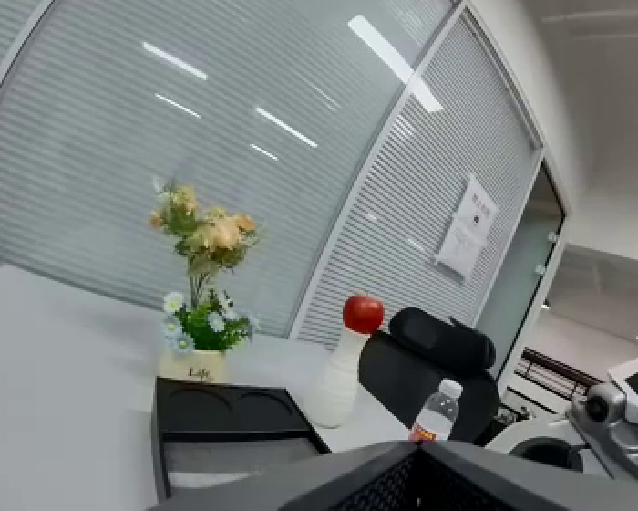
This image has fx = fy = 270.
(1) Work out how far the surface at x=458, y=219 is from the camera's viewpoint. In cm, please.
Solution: 124.8 centimetres
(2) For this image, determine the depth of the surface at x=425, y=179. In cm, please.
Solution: 113.5 centimetres
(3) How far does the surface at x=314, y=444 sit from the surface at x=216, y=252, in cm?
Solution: 36.3 centimetres
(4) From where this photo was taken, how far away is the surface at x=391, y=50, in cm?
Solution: 94.5 centimetres
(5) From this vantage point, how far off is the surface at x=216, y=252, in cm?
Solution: 52.4 centimetres
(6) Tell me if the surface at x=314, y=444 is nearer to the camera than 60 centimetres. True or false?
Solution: True
